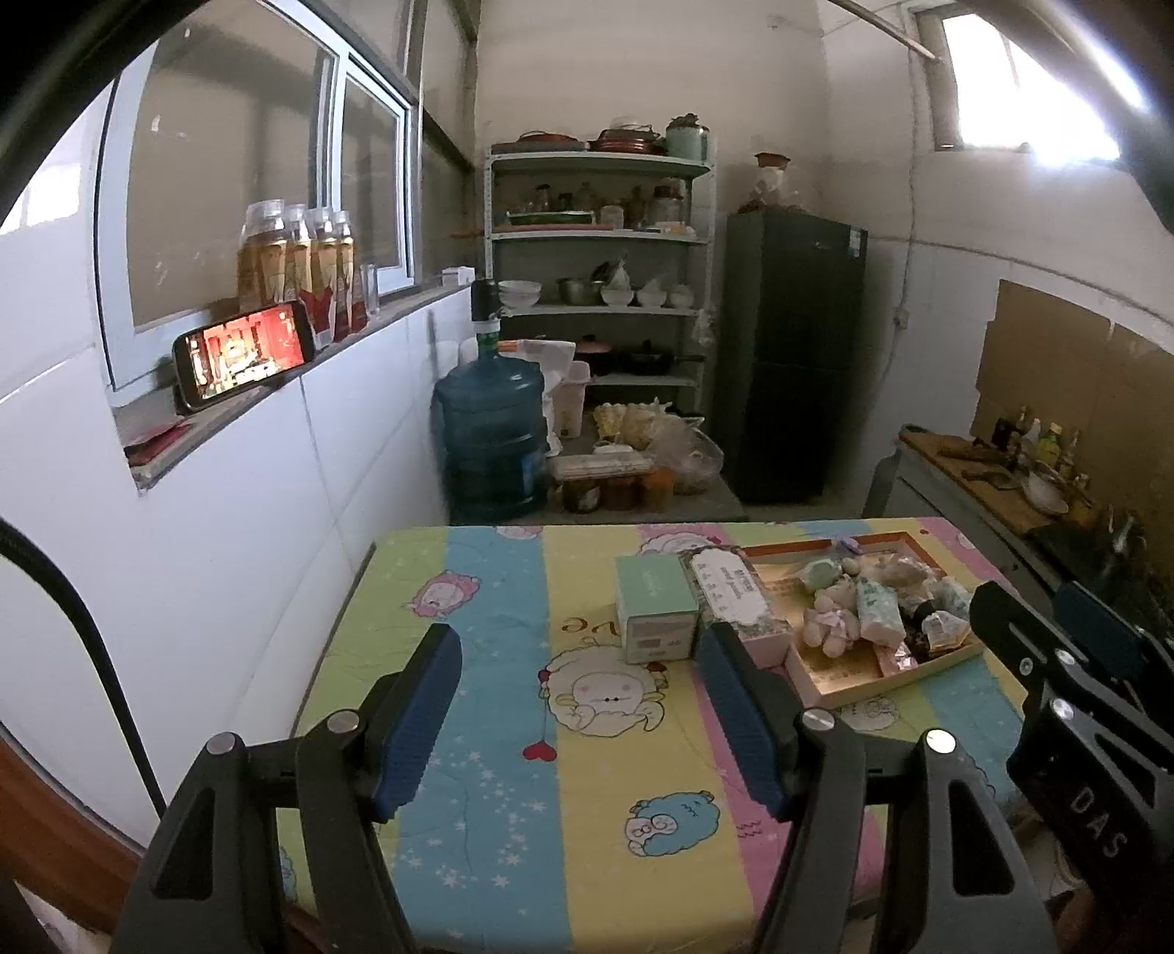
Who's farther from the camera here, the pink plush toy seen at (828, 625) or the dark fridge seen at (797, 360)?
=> The dark fridge is more distant.
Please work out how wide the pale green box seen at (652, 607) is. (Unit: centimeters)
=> 7.3 centimeters
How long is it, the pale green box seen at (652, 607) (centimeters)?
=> About 10.6 centimeters.
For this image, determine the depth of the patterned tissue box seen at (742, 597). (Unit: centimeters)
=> Maybe 40.5 centimeters.
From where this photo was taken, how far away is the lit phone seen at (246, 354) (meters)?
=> Its depth is about 0.306 meters.
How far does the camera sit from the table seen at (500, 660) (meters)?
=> 0.419 meters.
